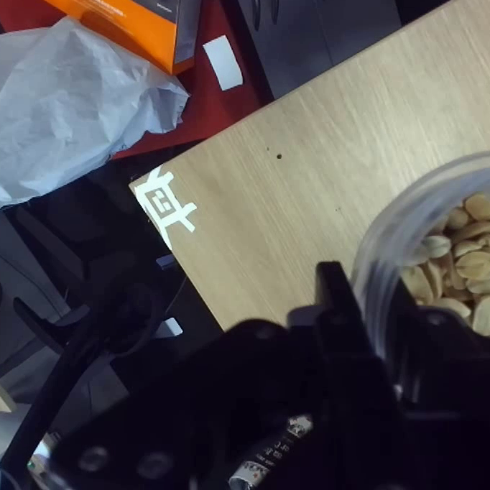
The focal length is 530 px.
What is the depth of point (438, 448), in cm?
8.8
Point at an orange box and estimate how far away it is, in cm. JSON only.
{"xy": [139, 7], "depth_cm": 76.0}
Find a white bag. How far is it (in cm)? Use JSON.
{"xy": [55, 95], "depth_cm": 77.9}
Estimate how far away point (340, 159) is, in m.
0.549
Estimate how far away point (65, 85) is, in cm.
78.2
